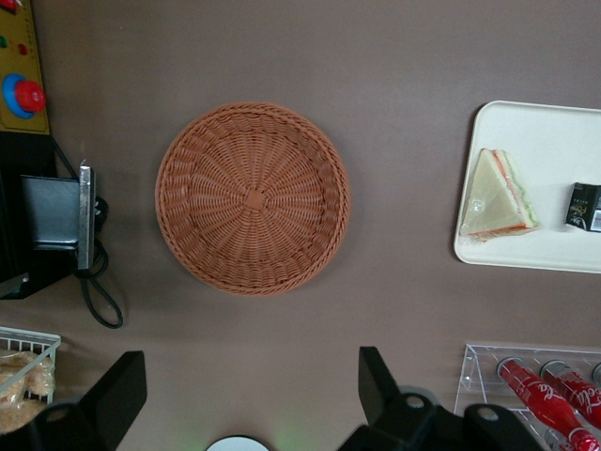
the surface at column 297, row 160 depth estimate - 576 millimetres
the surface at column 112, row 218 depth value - 609 millimetres
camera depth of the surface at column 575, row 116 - 576 millimetres
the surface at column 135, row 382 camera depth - 148 millimetres
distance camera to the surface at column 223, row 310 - 645 millimetres
